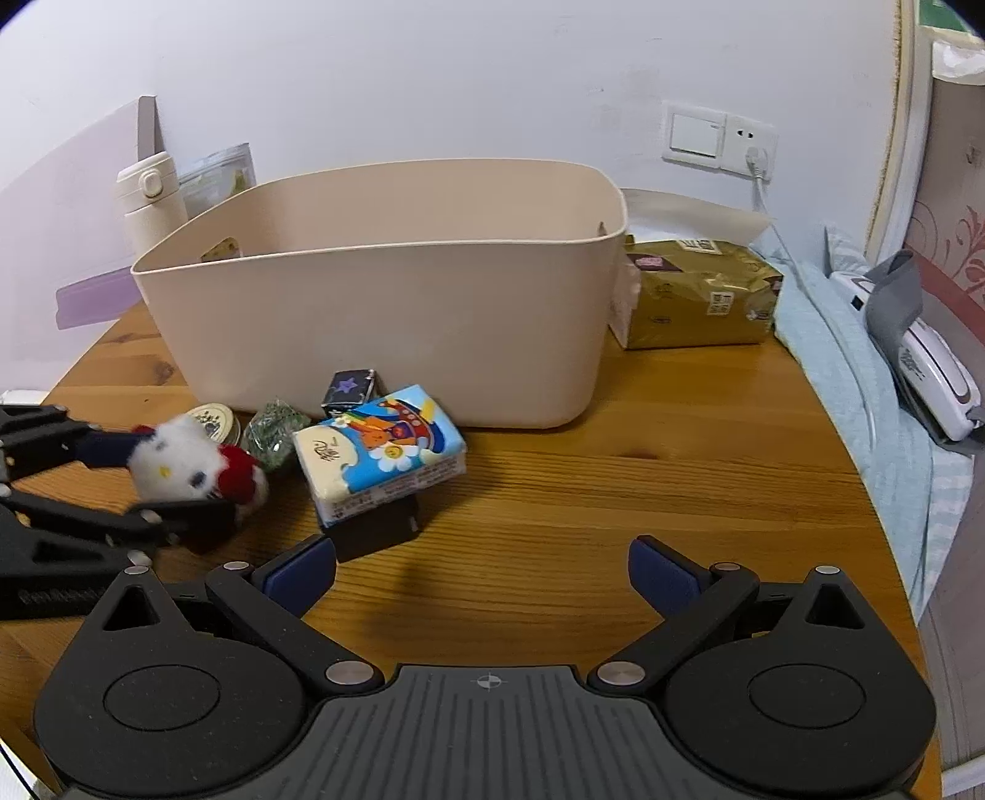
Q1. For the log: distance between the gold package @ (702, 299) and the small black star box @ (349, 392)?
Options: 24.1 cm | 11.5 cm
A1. 24.1 cm

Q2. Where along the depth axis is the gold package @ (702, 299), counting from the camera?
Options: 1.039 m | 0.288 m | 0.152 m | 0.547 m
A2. 0.288 m

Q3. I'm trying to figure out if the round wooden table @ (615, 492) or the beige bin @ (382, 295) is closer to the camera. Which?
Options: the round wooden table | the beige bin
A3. the beige bin

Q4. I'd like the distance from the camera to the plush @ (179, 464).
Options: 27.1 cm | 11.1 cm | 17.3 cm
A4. 17.3 cm

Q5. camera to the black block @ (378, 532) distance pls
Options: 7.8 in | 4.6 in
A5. 7.8 in

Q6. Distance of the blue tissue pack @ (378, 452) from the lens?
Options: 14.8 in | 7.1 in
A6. 7.1 in

